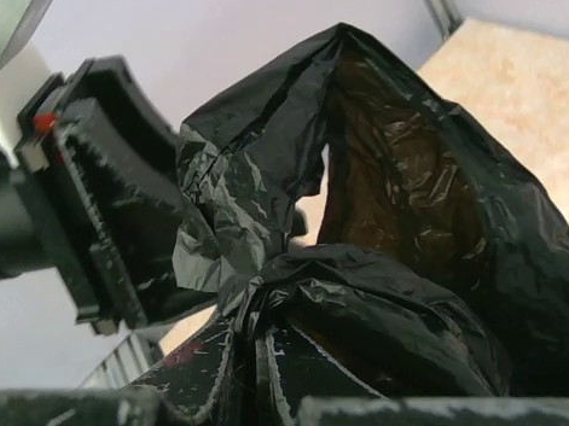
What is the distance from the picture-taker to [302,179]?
138mm

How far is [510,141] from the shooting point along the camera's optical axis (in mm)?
654

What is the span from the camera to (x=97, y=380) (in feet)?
2.779

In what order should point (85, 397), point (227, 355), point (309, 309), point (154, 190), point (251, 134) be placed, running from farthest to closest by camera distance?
point (154, 190) > point (251, 134) > point (309, 309) > point (227, 355) > point (85, 397)

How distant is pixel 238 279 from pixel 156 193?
0.278ft

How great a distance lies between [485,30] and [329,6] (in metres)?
0.237

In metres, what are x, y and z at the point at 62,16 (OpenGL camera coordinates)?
(-0.259, 0.230, -0.599)

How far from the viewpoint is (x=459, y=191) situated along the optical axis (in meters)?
0.167

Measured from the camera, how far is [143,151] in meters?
0.232

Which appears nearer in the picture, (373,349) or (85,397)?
(85,397)

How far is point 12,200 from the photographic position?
0.202 metres

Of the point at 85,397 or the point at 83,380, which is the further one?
the point at 83,380

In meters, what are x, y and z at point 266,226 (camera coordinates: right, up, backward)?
(-0.005, -0.003, -0.127)

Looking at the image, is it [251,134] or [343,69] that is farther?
[343,69]

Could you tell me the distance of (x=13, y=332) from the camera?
2.477 ft

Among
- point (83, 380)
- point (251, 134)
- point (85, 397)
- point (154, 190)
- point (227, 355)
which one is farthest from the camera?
point (83, 380)

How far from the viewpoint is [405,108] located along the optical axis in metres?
0.166

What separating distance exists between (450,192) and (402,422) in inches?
5.70

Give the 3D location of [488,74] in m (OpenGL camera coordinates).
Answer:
(0.283, 0.193, -0.733)

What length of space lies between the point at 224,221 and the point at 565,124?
61.2cm

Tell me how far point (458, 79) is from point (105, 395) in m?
0.801

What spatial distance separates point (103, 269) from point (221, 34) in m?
0.564

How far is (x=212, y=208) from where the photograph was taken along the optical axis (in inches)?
5.24
